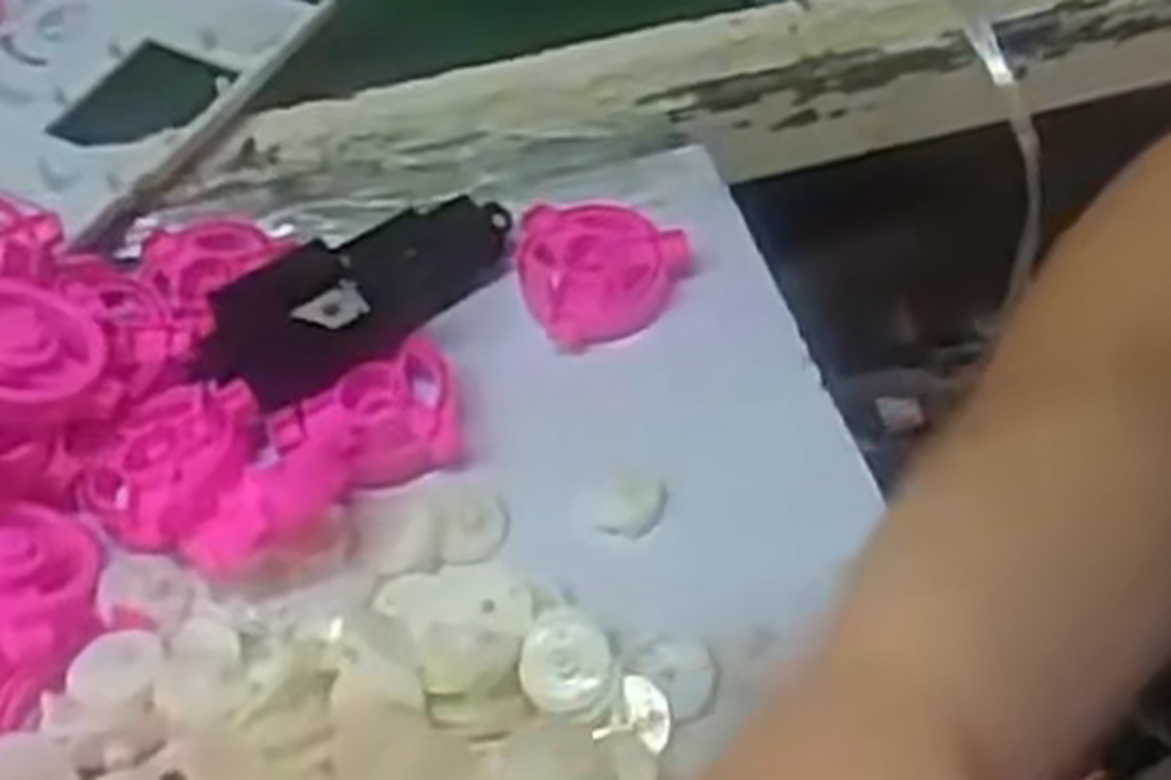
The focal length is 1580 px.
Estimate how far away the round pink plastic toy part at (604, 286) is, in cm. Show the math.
Edges: (515, 267), (692, 267)
Actual size ≈ 5.7 cm
Apparent size = 692 - 515 = 177 px
Depth = focal length · actual size / apparent size = 1580 · 5.7 / 177 = 50.9 cm
